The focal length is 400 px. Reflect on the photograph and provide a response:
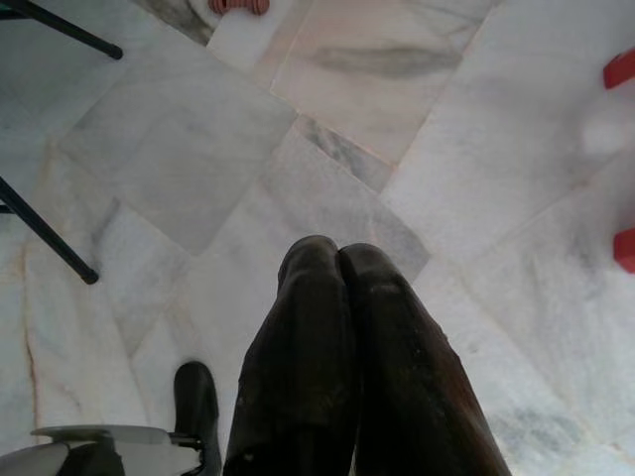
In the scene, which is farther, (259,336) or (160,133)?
(160,133)

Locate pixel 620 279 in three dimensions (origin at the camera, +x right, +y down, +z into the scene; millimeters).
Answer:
(471, 73, 603)

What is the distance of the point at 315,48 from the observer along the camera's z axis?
0.726 metres

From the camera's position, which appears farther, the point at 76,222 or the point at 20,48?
the point at 20,48

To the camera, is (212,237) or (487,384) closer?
(487,384)

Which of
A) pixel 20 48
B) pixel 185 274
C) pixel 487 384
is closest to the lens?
pixel 487 384

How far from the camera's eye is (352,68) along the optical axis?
0.710m

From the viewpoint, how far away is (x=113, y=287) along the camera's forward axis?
2.386ft

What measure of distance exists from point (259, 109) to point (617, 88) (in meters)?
0.599

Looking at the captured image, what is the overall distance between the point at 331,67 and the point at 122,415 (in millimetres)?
720

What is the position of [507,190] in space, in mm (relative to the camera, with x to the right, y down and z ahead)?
(315, -67, 643)

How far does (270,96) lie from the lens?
28.67 inches

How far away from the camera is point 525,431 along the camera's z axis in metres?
0.599

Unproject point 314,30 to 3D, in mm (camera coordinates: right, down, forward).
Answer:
(0, -371, 730)

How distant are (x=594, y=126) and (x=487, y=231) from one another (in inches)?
9.51

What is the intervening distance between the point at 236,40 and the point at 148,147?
0.867ft

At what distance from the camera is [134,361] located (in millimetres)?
704

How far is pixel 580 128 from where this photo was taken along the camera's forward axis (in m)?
0.637

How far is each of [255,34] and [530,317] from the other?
2.263ft

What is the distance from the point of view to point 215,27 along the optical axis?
767 millimetres

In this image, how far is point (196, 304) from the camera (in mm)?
699

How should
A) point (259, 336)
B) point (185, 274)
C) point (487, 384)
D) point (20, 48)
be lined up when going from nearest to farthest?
point (259, 336), point (487, 384), point (185, 274), point (20, 48)

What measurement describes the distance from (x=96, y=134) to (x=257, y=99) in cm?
33.7
